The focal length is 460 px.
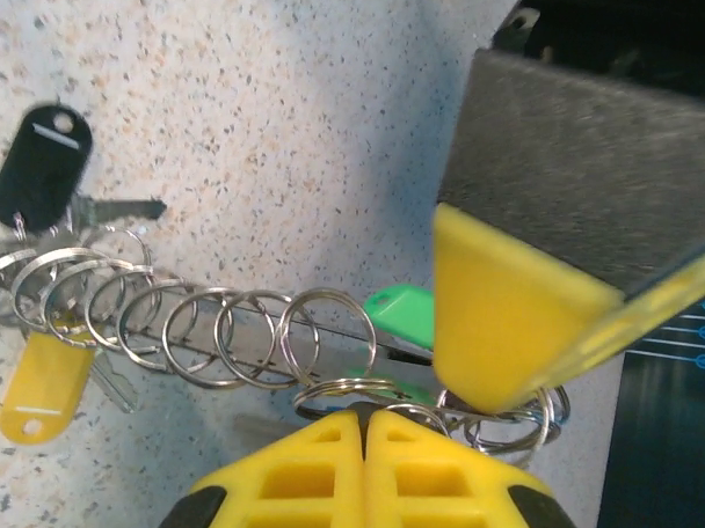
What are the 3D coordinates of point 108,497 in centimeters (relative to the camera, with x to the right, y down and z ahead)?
(-9.7, 9.3, 17.8)

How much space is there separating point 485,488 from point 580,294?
0.101 ft

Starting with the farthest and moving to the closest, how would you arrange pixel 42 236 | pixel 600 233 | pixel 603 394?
1. pixel 603 394
2. pixel 42 236
3. pixel 600 233

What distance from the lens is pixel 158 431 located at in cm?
19.1

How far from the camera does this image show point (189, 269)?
0.200 m

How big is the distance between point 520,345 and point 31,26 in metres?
0.192

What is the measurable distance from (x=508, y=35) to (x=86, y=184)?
15.6 cm

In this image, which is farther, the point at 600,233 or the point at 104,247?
the point at 104,247

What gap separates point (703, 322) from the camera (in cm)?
55.2

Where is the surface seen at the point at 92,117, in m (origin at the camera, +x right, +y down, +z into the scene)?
(-0.100, -0.056, 0.173)

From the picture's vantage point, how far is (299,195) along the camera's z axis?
0.784ft

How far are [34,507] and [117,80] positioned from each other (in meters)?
0.163

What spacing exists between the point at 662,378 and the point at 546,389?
1.944 ft

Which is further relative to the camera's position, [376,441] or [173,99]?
[173,99]

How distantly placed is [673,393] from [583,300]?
2.009ft

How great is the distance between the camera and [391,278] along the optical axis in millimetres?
287

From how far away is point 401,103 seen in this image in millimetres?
292

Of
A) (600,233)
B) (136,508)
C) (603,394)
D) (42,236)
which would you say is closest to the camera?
(600,233)

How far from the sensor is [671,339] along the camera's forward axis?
0.566m

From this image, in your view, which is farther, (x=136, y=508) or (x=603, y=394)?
(x=603, y=394)

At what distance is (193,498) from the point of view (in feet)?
0.199

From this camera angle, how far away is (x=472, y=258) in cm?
7.8

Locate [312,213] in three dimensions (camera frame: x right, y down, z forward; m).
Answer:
(-0.021, -0.027, 0.245)
